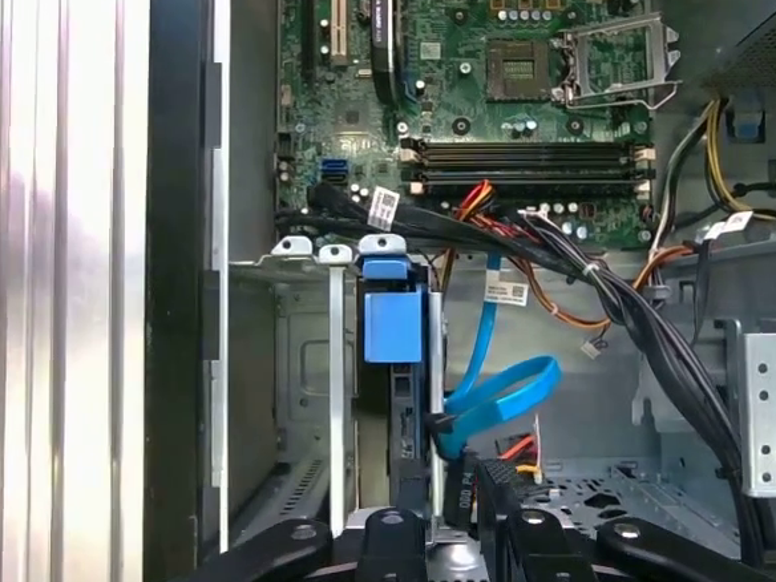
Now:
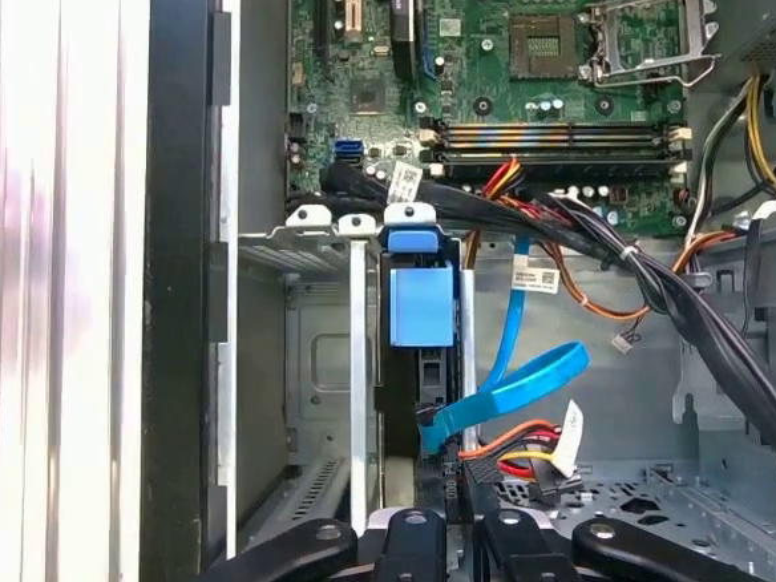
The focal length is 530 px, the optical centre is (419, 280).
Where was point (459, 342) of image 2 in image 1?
[426, 358]
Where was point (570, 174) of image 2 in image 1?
[542, 192]
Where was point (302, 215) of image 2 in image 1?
[286, 246]
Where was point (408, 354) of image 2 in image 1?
[381, 368]
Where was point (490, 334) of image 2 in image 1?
[465, 340]
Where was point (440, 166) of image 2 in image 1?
[420, 185]
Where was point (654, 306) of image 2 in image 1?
[614, 318]
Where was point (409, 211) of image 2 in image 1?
[382, 242]
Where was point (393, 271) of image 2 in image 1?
[368, 295]
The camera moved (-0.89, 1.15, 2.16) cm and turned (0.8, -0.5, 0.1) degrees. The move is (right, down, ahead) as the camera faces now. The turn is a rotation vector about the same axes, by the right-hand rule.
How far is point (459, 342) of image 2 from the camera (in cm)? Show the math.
Same point in image 1: (426, 358)
Lens distortion: small
With the camera's turn undone = (426, 358) rotated by (-0.8, 0.5, -0.1) degrees = (431, 366)
Shift in x = 431 − 459 = -28 px
Pixels from centre = 431 − 419 = 12 px
Depth = (focal length × move right − pixels from centre × move ahead) / shift = (530 × (-0.89) − 12 × 2.16) / (-28) = (-471.7 − 25.92) / (-28) = -497.62 / (-28) = 17.8 cm
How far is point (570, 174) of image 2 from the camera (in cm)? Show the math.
Same point in image 1: (542, 192)
Lens distortion: small
With the camera's turn undone = (542, 192) rotated by (-0.8, 0.5, -0.1) degrees = (546, 199)
Shift in y = 199 − 174 = 25 px
Pixels from centre = 199 − 280 = -81 px
Depth = (focal length × move down − pixels from centre × move ahead) / shift = (530 × 1.15 − (-81) × 2.16) / 25 = (609.5 − (-174.96)) / 25 = 784.46 / 25 = 31.4 cm
